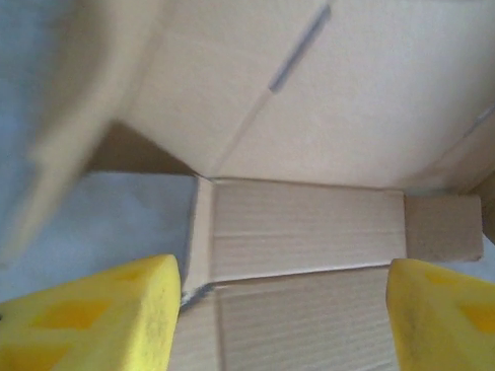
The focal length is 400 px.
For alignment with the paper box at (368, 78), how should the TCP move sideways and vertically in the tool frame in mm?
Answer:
right 37 and up 16
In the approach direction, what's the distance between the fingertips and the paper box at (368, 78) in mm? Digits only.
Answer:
100
